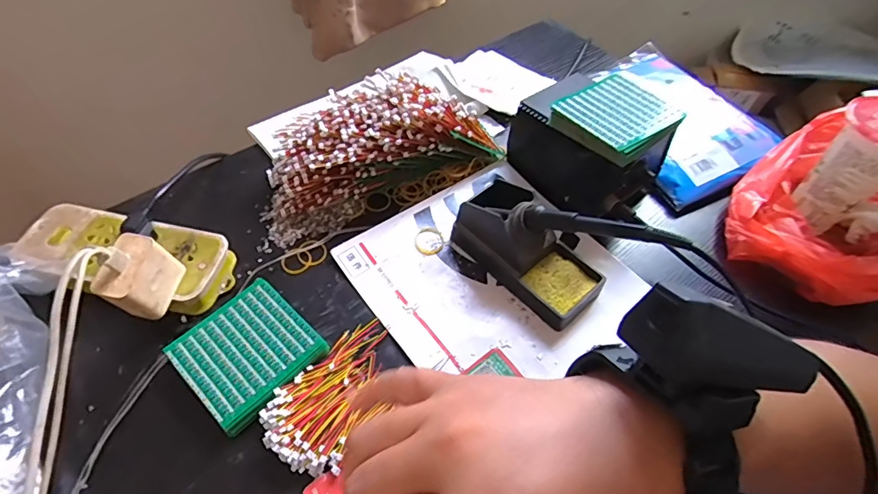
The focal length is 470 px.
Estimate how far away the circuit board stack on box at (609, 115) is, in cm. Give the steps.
Opposite edges: (549, 124), (685, 114)
Actual size: about 14.3 cm
Size in the image = sqrt((685 - 549)^2 + (124 - 114)^2) = 136 px
Depth = focal length * actual size / size in the image = 470 * 14.3 / 136 = 49.4 cm
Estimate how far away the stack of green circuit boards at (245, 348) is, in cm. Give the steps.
Opposite edges: (197, 397), (301, 316)
Actual size: about 11.6 cm
Size in the image = sqrt((301 - 197)^2 + (397 - 316)^2) = 132 px
Depth = focal length * actual size / size in the image = 470 * 11.6 / 132 = 41.3 cm
